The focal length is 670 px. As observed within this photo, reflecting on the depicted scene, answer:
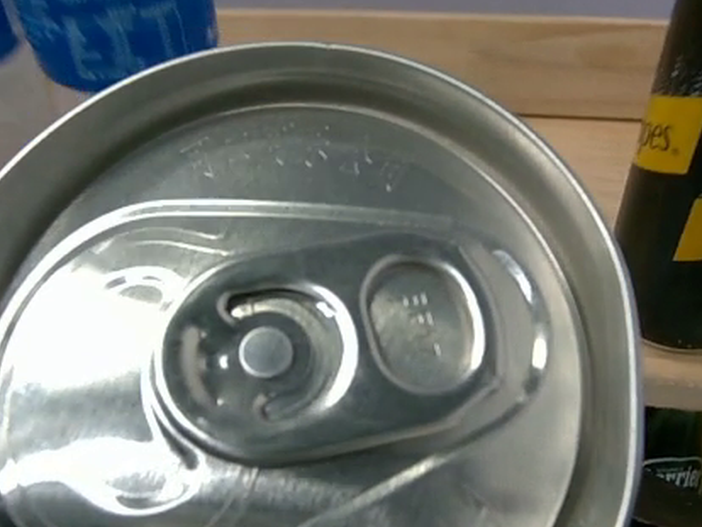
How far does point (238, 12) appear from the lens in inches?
15.10

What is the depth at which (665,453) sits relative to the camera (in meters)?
0.302

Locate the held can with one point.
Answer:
[260,370]

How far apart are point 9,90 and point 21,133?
0.62 inches

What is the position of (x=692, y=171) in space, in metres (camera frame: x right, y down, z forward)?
(0.103, -0.028, 0.199)

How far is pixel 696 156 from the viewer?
19.6 centimetres

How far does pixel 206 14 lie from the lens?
0.748ft

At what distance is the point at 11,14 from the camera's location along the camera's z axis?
0.245 metres

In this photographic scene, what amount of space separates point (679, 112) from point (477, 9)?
277mm

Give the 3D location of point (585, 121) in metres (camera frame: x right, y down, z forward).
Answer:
(0.132, -0.080, 0.375)

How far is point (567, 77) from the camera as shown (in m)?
0.369

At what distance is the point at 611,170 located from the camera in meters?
0.338

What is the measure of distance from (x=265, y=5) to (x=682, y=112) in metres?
0.329

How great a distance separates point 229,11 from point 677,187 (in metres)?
0.274

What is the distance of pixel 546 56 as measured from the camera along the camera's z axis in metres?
0.366
